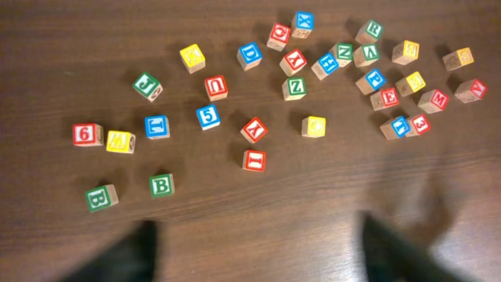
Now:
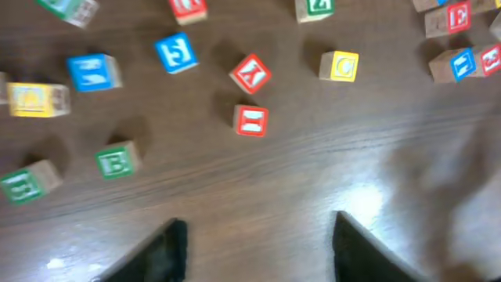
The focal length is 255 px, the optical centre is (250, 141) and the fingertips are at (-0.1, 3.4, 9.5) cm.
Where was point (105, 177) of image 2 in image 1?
[153, 195]
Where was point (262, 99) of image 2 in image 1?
[262, 148]
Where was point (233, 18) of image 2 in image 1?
[243, 97]
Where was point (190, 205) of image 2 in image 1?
[208, 227]
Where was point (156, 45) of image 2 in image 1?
[196, 110]
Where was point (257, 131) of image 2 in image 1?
[258, 167]
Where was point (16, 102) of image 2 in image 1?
[110, 142]
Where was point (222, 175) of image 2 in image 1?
[233, 203]
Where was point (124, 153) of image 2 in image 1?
[168, 178]
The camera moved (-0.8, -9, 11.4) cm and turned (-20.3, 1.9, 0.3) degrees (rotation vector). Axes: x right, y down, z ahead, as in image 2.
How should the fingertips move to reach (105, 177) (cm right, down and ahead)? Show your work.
In image 1: (153, 195)
Lens distortion: small
Without the rotation = (153, 195) rotated by (20.3, -1.9, -0.3) degrees = (144, 104)
Shift in y = 104 - 177 = -73 px
Pixels from centre = 104 - 141 = -37 px
Depth = (focal length * move down - pixels from centre * move ahead) / shift = (255 * (-9) - (-37) * 11.4) / (-73) = (-2295 - (-421.8)) / (-73) = -1873.2 / (-73) = 25.7 cm
Right of the camera ~ -14.8 cm
Down from the camera ~ 3.7 cm
Offset = (right, down, depth) - fingertips = (-14.8, 3.7, 25.7) - (-0.1, 3.4, 9.5) = (-14.7, 0.3, 16.2) cm
Between the fingers? no
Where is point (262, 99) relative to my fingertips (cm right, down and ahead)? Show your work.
In image 1: (262, 148)
Lens distortion: small
Without the rotation = (262, 148) rotated by (20.3, -1.9, -0.3) degrees = (254, 55)
Shift in y = 55 - 99 = -44 px
Pixels from centre = 55 - 141 = -86 px
Depth = (focal length * move down - pixels from centre * move ahead) / shift = (255 * (-9) - (-86) * 11.4) / (-44) = (-2295 - (-980.4)) / (-44) = -1314.6 / (-44) = 29.9 cm
Right of the camera = (x - centre x) * depth / focal length = (262 - 250) * 29.9 / 255 = 1.4 cm
Down from the camera = (y - centre y) * depth / focal length = (99 - 141) * 29.9 / 255 = -4.9 cm
Offset = (right, down, depth) - fingertips = (1.4, -4.9, 29.9) - (-0.1, 3.4, 9.5) = (1.5, -8.3, 20.4) cm
Between the fingers? no
